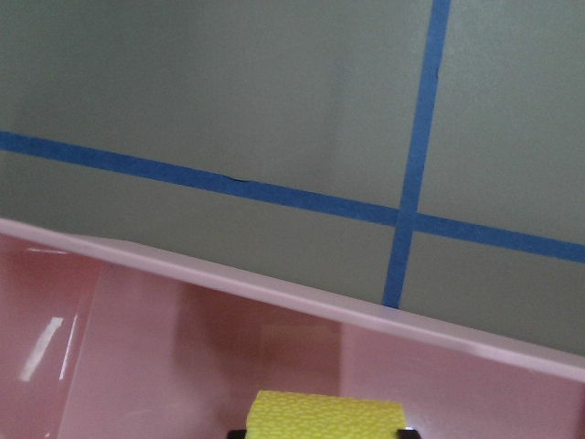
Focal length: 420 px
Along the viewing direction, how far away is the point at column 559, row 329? Around 0.237 m.
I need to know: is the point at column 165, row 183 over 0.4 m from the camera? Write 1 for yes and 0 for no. 0
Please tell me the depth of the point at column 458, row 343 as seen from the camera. Around 0.133 m.
